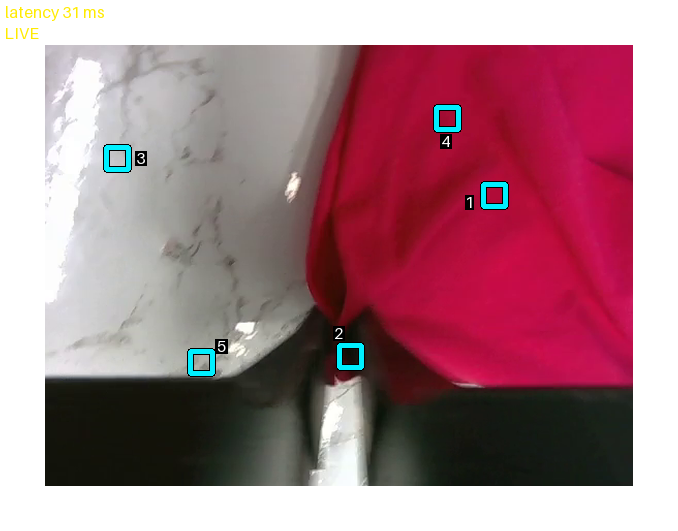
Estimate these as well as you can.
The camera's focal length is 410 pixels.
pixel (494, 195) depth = 15.3 centimetres
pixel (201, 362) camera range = 14.4 centimetres
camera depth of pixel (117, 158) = 10.9 centimetres
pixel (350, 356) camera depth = 13.9 centimetres
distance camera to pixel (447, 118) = 13.6 centimetres
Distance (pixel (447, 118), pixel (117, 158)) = 10.3 centimetres
